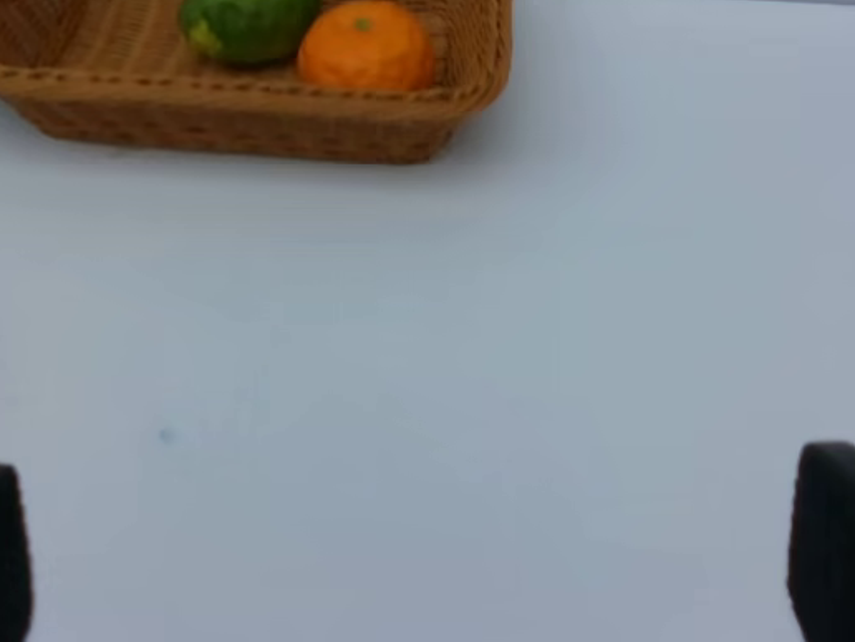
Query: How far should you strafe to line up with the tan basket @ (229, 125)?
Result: 8.0 centimetres left.
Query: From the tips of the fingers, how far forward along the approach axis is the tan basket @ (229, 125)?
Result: 41.9 centimetres.
